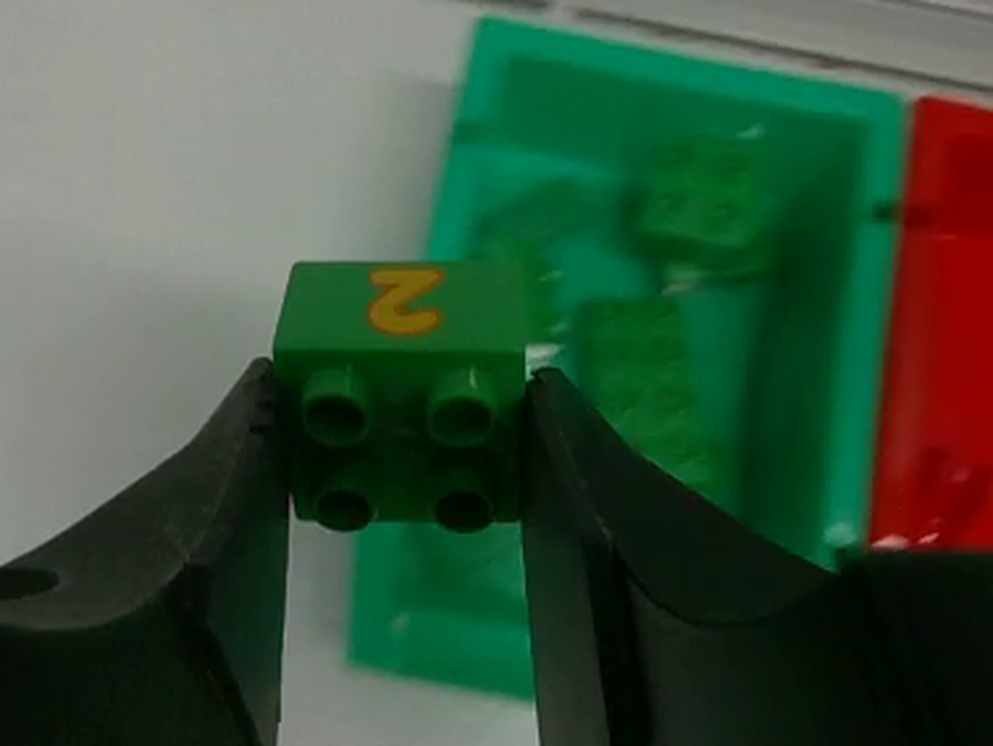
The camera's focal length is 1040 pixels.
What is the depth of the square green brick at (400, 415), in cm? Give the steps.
True size ≈ 3.5 cm
Endpoints: (400, 263), (400, 518)
Size in the image = 518 - 263 = 255 px
Depth = focal length × true size / size in the image = 1040 × 3.5 / 255 = 14.3 cm
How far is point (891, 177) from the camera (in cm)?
27.1
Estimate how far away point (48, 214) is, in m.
0.357
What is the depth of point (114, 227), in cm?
35.5
